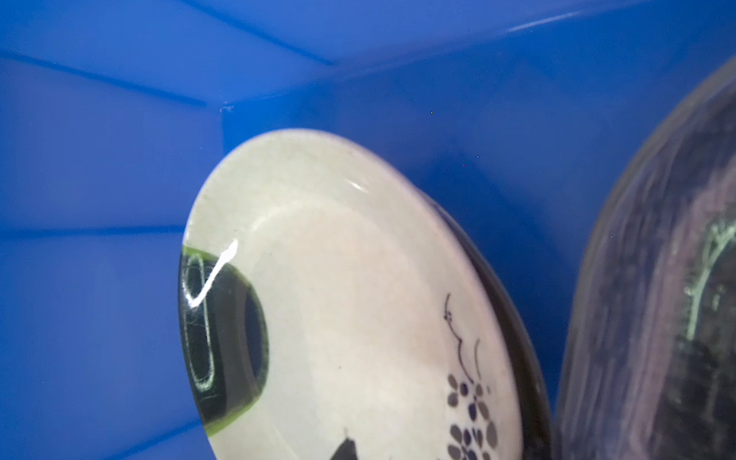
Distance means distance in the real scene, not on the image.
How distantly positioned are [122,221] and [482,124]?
0.541 feet

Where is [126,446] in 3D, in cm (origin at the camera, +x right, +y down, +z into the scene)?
(-10.8, 9.3, 19.4)

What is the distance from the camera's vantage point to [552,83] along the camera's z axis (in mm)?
109

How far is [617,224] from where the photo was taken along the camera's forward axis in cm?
7.2

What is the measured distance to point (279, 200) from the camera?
0.144 m

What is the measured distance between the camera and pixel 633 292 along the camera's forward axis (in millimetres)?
72

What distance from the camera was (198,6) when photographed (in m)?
0.122

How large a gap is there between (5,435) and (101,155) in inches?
4.19

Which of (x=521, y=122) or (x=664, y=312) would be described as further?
(x=521, y=122)

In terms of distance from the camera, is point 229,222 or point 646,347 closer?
point 646,347

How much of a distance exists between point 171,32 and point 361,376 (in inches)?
4.93

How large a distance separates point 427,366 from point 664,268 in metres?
0.070

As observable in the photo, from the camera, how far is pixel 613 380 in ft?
0.249

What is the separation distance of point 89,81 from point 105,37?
0.045m

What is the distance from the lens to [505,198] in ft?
0.394

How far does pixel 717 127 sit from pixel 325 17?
105 millimetres

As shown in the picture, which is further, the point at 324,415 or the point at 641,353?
the point at 324,415

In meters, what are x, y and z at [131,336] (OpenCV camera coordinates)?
(-0.106, 0.046, 0.197)

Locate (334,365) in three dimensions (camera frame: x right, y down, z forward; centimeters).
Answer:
(-1.1, 4.7, 14.6)

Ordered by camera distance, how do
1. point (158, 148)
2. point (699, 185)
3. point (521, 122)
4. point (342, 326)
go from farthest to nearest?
point (158, 148) > point (342, 326) > point (521, 122) > point (699, 185)

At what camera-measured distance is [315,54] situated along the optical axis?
0.487ft

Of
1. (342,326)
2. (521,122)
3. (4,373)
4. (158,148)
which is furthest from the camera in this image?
(158,148)

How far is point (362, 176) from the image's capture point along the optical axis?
0.111 metres
